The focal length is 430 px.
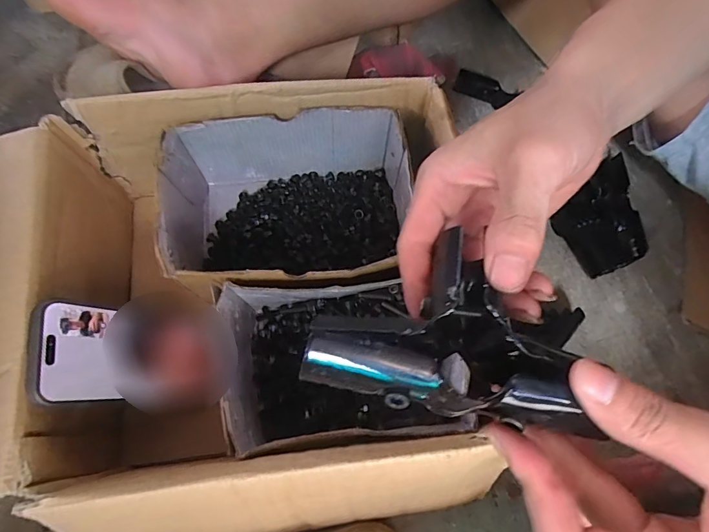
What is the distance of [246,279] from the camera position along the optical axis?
13.15 inches

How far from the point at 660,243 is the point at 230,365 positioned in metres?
0.470

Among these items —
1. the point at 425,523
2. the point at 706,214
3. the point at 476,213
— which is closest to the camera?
the point at 476,213

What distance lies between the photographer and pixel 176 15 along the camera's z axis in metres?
0.412

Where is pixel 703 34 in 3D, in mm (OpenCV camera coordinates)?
(214, -142, 264)

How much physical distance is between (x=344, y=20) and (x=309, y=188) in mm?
165

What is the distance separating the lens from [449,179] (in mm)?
216

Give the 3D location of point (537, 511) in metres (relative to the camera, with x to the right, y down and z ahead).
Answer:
(0.065, 0.087, 0.152)

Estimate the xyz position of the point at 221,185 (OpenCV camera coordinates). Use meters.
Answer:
(-0.142, -0.086, 0.460)

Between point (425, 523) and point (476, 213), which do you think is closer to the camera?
point (476, 213)

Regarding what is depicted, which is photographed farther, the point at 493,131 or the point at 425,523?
the point at 425,523

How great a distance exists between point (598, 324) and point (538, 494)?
1.112 feet

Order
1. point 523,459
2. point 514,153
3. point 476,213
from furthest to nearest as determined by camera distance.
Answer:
point 476,213 → point 514,153 → point 523,459

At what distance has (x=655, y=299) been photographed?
1.470ft

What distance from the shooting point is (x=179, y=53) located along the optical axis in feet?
1.381

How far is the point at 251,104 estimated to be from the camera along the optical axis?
0.376m

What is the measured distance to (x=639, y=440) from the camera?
15.5 centimetres

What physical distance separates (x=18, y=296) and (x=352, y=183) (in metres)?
0.299

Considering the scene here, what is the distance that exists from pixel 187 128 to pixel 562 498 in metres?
0.371

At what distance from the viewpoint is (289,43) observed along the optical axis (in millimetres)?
429

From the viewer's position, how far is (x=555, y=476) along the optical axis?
15.6cm

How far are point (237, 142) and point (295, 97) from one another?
0.072 m
